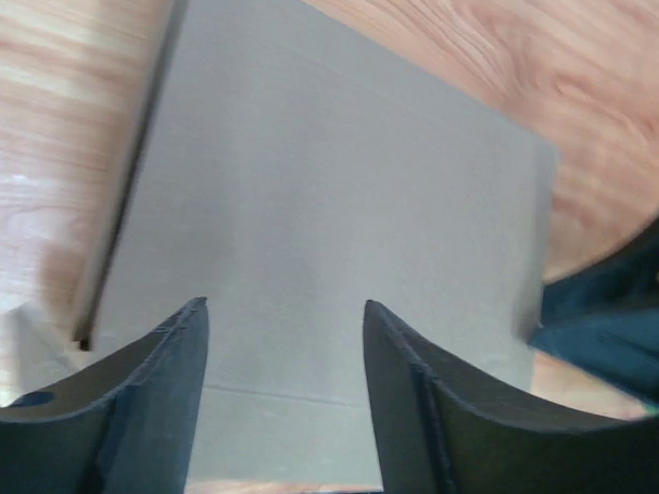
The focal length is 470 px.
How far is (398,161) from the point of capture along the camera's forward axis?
0.246 metres

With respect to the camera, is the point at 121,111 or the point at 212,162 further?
the point at 121,111

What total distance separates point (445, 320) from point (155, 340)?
0.189m

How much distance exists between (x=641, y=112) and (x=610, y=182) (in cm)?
7.2

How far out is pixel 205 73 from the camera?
19.4cm

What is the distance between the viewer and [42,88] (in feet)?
0.740

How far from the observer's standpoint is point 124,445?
7.1 cm

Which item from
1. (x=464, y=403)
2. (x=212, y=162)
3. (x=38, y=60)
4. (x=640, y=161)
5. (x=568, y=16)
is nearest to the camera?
(x=464, y=403)

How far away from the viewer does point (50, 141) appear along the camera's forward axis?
0.231m

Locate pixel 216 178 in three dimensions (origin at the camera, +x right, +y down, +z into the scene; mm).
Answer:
(-49, -29, 197)

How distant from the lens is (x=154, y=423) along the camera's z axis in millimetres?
87

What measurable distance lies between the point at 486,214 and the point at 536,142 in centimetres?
7.0

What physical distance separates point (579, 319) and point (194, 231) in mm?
214

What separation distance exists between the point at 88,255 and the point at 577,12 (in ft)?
1.351

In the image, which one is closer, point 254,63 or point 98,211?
point 254,63

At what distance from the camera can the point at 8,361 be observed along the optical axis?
238mm

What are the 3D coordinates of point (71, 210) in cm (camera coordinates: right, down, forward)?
(-14.0, -2.0, 24.1)

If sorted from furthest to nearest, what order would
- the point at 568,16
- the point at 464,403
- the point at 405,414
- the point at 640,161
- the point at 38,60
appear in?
the point at 640,161 → the point at 568,16 → the point at 38,60 → the point at 405,414 → the point at 464,403

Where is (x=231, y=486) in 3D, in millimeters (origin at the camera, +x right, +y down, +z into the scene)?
(-68, 167, 318)

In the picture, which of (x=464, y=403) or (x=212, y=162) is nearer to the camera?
(x=464, y=403)

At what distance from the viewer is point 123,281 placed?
0.179 m

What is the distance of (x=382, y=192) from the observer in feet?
0.789

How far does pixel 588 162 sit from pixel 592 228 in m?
0.063
